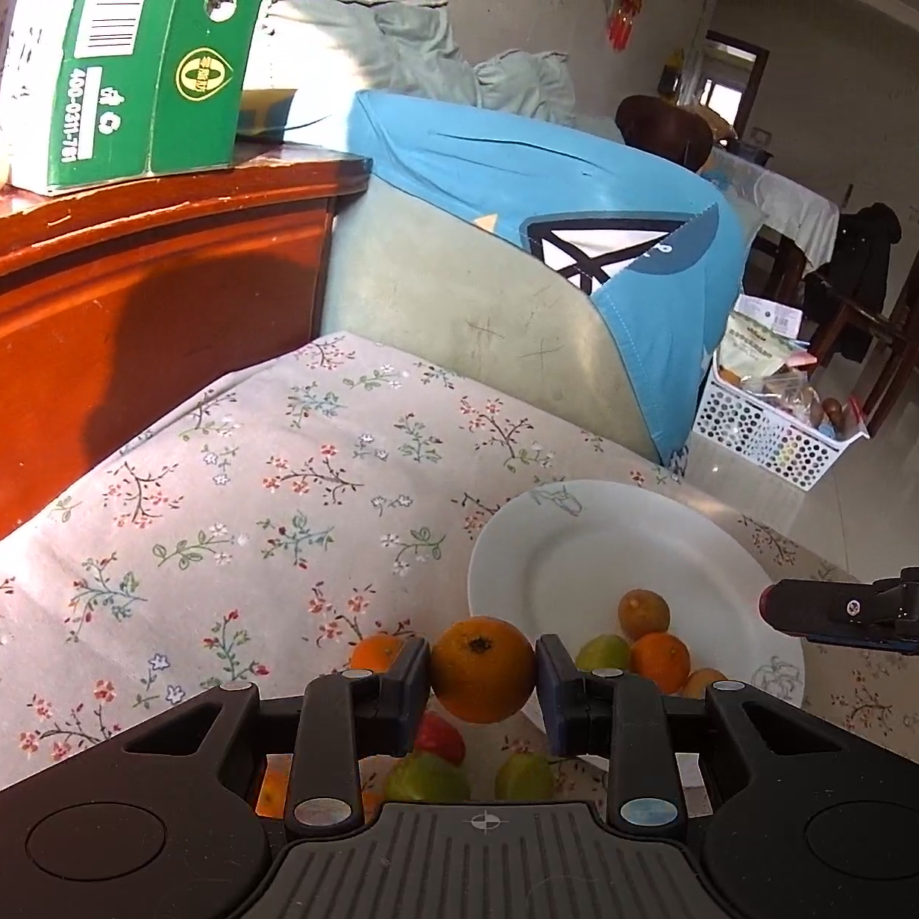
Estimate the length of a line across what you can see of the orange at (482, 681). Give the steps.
Actual span ~ 2.9 cm
Edges: (481, 616), (484, 723)
Apparent span = sqrt((484 - 481)**2 + (723 - 616)**2) = 107 px
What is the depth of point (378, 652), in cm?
22.8
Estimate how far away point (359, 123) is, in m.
0.37
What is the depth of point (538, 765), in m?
0.21
